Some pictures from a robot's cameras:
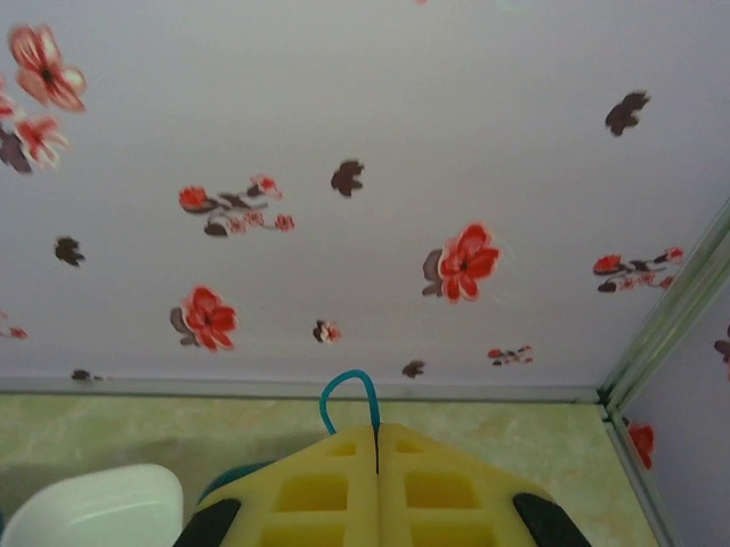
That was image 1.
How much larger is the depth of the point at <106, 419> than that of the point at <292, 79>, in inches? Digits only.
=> 7.7
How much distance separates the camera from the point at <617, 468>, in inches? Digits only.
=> 22.6
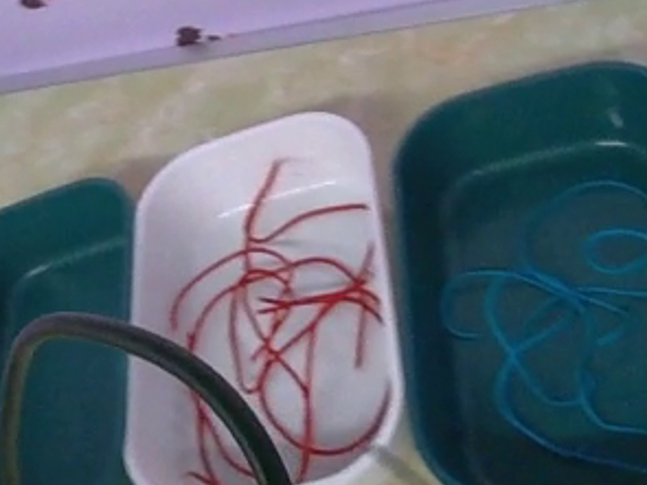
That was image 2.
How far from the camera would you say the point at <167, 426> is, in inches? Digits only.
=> 20.5
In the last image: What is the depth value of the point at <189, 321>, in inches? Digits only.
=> 22.7
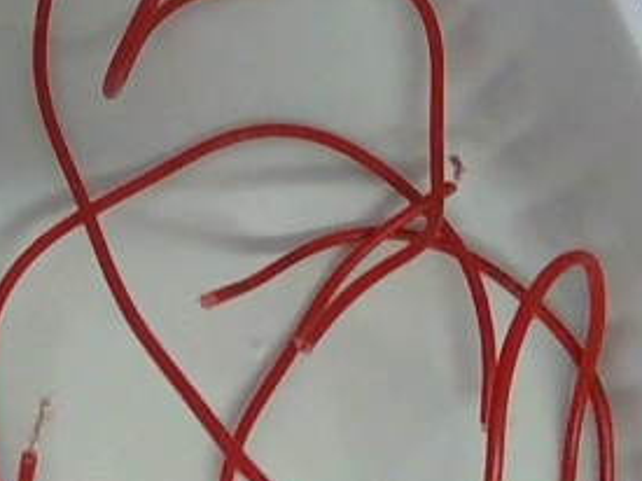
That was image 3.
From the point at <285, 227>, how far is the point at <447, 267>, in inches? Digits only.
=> 1.6
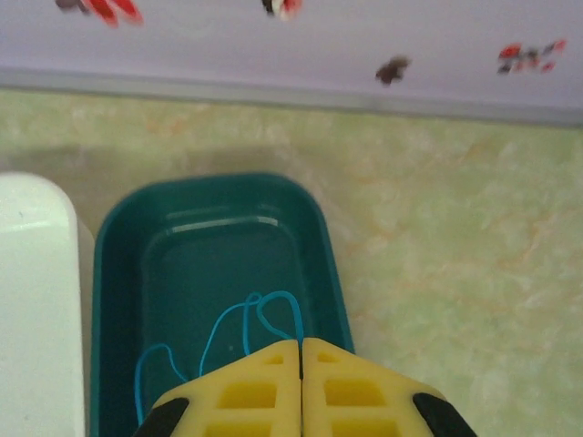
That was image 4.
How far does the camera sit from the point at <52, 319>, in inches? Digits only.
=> 11.0
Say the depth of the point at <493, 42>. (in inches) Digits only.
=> 13.8
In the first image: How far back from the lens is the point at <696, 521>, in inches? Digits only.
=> 21.3
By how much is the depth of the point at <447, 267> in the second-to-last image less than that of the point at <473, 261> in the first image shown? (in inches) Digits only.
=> 11.7
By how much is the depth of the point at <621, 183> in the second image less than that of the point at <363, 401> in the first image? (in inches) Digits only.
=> 4.5
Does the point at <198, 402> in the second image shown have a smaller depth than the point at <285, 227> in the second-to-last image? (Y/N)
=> N
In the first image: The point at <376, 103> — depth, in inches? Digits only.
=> 15.8
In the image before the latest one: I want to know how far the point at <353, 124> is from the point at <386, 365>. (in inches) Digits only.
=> 2.3
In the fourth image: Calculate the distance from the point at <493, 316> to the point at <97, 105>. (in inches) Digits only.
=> 17.1
